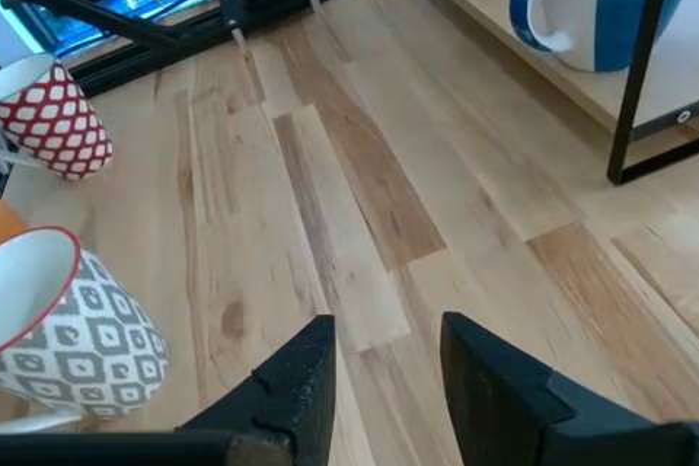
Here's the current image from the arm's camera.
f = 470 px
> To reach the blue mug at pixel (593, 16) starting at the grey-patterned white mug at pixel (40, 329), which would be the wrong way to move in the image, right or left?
left
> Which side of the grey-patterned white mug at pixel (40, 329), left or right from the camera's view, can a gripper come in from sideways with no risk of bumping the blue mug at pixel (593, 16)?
left
